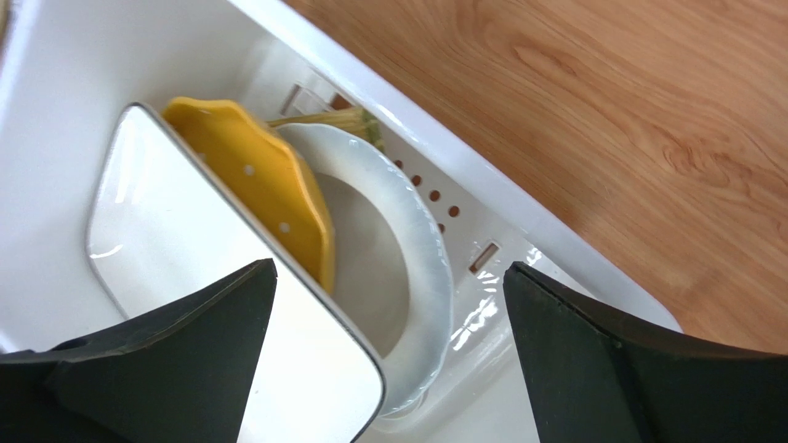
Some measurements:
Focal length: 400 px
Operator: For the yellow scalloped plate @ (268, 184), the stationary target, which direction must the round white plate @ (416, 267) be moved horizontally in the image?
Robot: Left
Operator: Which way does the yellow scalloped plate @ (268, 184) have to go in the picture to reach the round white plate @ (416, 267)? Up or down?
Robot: Down
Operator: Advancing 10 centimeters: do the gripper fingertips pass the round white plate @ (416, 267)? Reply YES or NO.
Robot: YES
